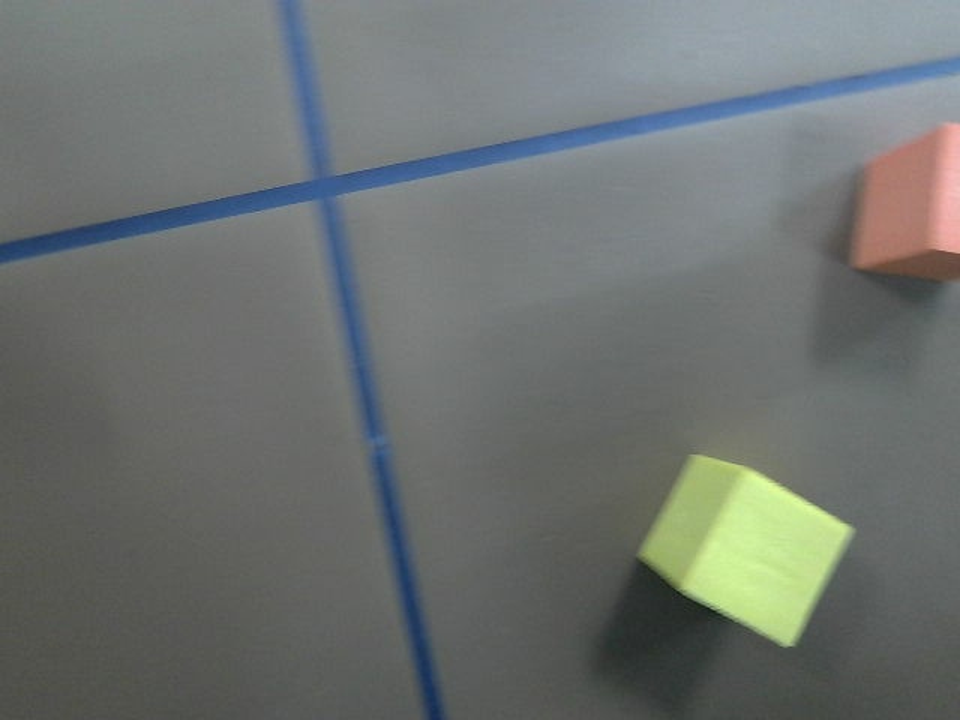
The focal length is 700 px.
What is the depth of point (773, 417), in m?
0.379
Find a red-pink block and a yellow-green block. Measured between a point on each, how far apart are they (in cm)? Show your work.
Red-pink block: at (908, 225), depth: about 34.3 cm
Yellow-green block: at (735, 540), depth: about 31.5 cm
Difference across the image: about 17.6 cm
Depth difference = 34.3 - 31.5 = 2.8 cm
Total distance = sqrt(difference across the image^2 + depth difference^2) = sqrt(17.6^2 + 2.8^2) = 17.8 cm
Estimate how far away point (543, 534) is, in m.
0.366
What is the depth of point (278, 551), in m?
0.352
